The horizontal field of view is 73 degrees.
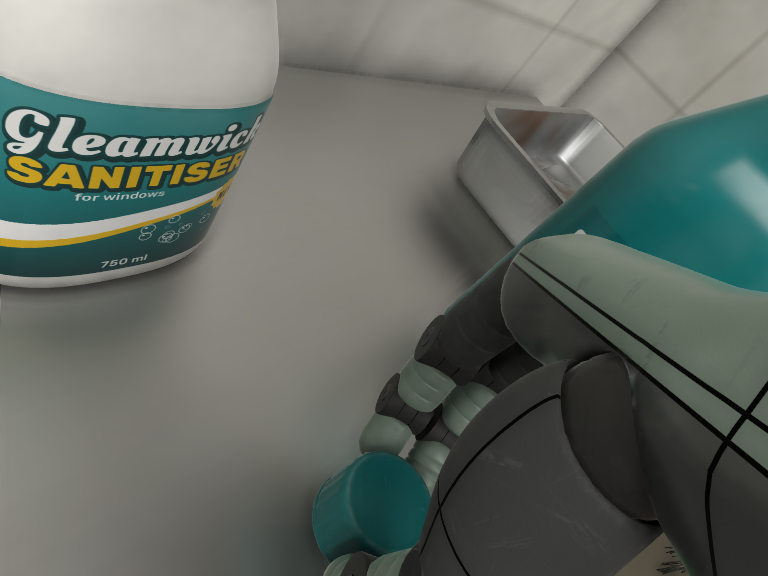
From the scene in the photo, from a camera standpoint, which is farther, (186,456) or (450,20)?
(450,20)

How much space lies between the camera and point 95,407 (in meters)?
0.20

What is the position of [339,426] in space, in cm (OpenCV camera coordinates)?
(-2.2, 6.7, 25.1)

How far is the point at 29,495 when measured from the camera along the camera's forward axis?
0.17 m

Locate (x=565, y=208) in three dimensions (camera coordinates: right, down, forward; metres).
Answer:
(0.093, -0.041, 0.264)

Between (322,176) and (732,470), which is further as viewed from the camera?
(322,176)

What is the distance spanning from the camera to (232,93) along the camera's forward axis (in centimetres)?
18.0

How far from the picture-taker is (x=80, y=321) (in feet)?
0.70

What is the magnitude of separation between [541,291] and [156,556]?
0.523ft

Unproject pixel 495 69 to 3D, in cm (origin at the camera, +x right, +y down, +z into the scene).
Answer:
(14.0, -27.4, 64.7)

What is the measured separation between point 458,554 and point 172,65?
15.4 centimetres

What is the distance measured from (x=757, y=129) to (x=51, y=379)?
292 mm

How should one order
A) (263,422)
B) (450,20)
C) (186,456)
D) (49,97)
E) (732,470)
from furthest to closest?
(450,20), (263,422), (186,456), (49,97), (732,470)

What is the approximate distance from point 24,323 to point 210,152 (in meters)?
0.10

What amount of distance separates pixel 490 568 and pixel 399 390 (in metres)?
0.11

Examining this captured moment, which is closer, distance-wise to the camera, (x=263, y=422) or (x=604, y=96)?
(x=263, y=422)

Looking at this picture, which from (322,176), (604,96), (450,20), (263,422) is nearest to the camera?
(263,422)

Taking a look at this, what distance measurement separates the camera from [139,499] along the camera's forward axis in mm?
187

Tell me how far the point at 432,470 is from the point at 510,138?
0.31m

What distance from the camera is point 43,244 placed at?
188 millimetres

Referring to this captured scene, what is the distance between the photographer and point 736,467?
6.2cm

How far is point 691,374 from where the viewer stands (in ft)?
0.24

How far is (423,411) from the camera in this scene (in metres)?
0.20
